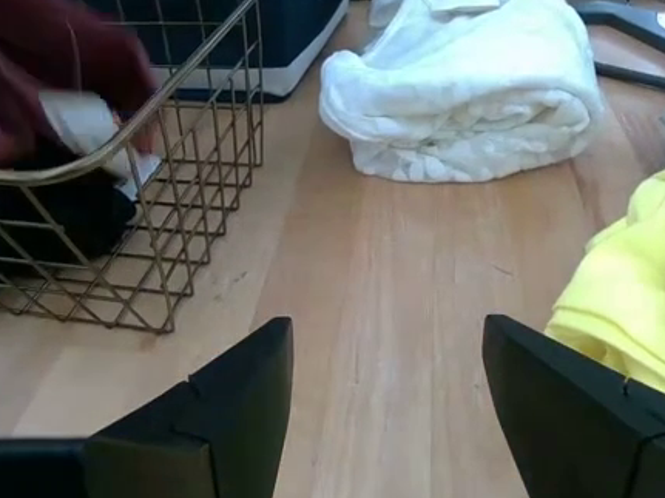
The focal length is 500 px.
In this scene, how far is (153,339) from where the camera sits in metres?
0.26

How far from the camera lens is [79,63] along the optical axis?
0.743 feet

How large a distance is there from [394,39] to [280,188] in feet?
0.47

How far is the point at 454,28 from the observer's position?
339 mm

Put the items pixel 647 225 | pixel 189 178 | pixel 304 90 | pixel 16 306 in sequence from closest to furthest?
pixel 647 225, pixel 16 306, pixel 189 178, pixel 304 90

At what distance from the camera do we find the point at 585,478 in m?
0.07

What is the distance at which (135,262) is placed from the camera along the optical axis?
0.30 metres

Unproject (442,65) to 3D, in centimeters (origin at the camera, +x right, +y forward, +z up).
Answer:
(6.7, 30.3, 11.2)

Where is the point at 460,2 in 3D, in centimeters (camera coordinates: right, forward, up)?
(9.2, 35.5, 17.7)

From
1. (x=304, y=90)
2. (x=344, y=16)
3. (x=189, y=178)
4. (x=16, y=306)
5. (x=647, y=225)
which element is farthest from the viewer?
(x=344, y=16)

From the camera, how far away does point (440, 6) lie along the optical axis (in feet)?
1.17

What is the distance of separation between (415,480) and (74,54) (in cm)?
23.4

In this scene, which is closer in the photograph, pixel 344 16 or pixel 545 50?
pixel 545 50

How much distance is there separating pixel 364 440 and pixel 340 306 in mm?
75

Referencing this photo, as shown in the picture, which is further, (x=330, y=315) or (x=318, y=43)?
(x=318, y=43)

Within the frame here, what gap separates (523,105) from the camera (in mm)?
296

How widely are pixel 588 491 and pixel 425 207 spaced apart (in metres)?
0.26

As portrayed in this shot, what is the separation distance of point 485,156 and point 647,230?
12.1cm

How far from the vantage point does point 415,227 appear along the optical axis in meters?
0.30

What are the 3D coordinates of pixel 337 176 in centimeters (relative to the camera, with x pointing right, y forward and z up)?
(0.3, 35.0, 5.1)

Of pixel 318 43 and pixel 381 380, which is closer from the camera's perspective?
pixel 381 380

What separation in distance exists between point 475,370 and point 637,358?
0.232 ft

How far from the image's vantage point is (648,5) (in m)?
0.55
